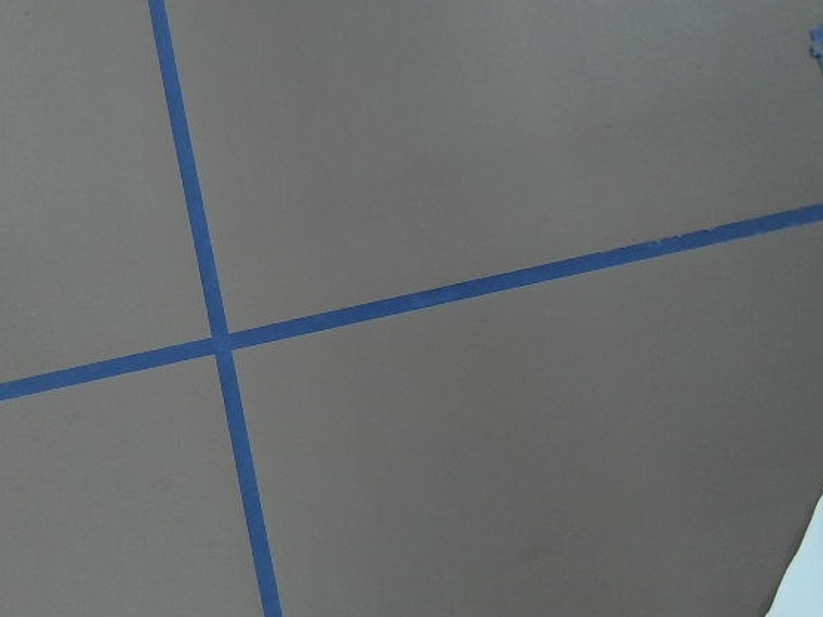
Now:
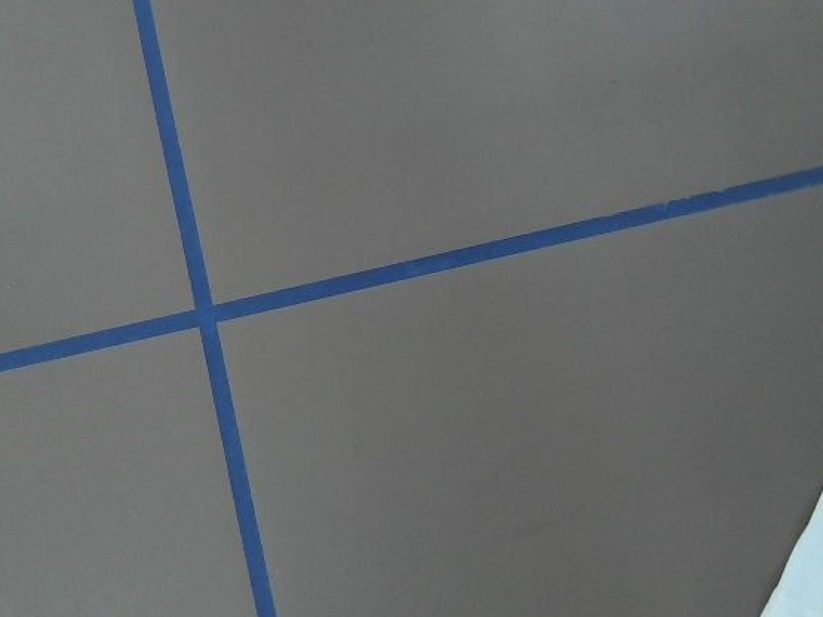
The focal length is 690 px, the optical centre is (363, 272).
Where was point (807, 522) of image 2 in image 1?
[797, 547]
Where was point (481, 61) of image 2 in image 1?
[484, 105]
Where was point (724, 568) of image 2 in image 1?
[717, 592]
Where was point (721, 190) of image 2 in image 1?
[711, 228]
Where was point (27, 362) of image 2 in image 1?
[50, 387]
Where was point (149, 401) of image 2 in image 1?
[166, 425]
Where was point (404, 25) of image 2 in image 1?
[411, 71]
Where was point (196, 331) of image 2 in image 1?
[212, 358]
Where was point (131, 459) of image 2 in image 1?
[148, 481]
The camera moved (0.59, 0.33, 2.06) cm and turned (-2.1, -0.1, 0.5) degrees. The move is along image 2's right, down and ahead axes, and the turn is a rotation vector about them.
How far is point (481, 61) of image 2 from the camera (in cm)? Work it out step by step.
Same point in image 1: (484, 105)
Lens distortion: small
With the camera's turn undone = (484, 105) rotated by (2.1, 0.1, -0.5) degrees = (485, 77)
Parallax in y = 77 - 61 = 16 px
Pixels from centre = 77 - 272 = -195 px
Depth = (focal length * move down - pixels from centre * move ahead) / parallax = (690 * 0.33 - (-195) * 2.06) / 16 = (227.7 - (-401.7)) / 16 = 629.4 / 16 = 39.3 cm
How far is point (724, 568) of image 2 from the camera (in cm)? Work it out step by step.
Same point in image 1: (717, 592)
Lens distortion: small
With the camera's turn undone = (717, 592) rotated by (2.1, 0.1, -0.5) degrees = (715, 559)
Parallax in x = 715 - 724 = -9 px, too small to triangulate
Depth: about 37.7 cm
